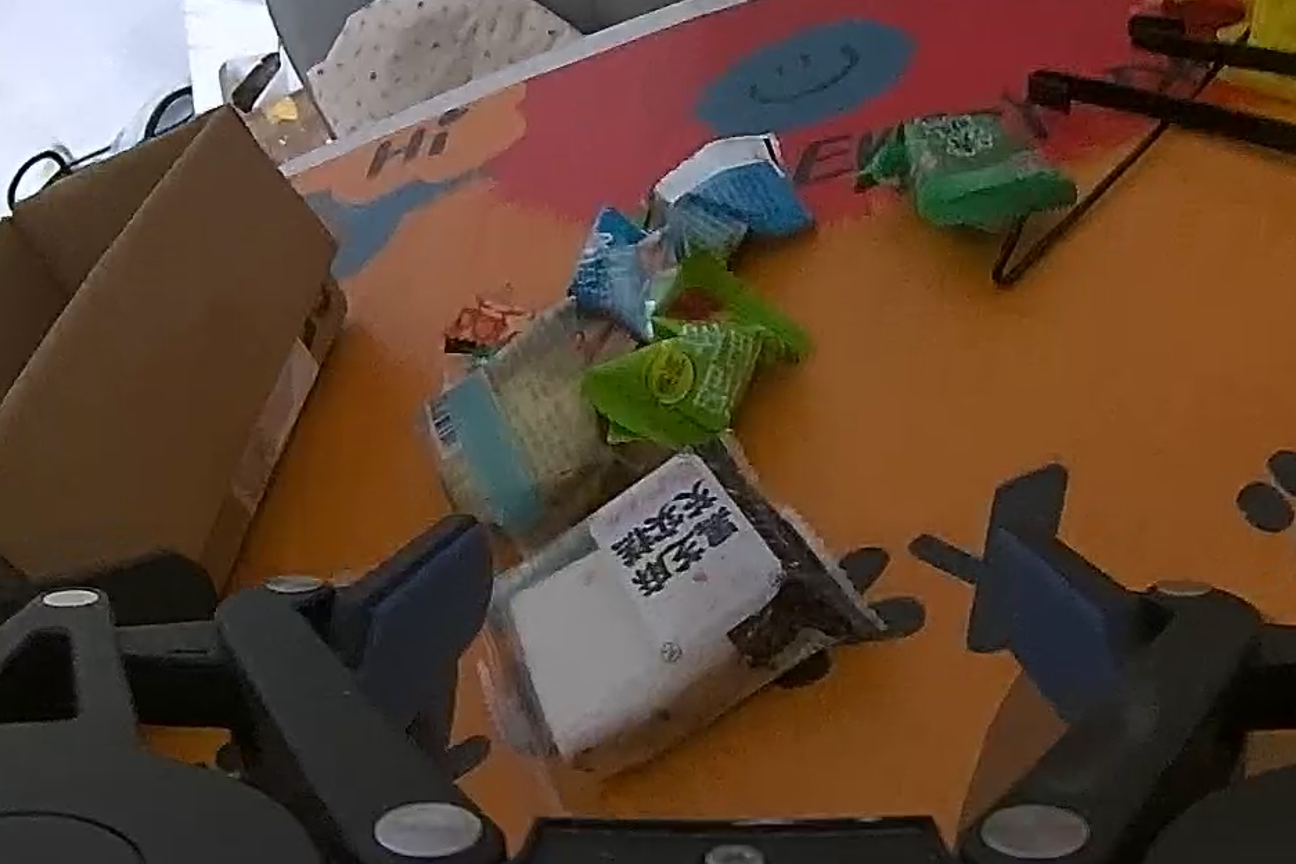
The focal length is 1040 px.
Operator: Look at the green packet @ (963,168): is the brown cardboard box @ (100,387) to its left or its right in the photo?
Robot: left
Operator: relative to the green packet, is the brown cardboard box @ (100,387) down or up in the photo
Robot: down
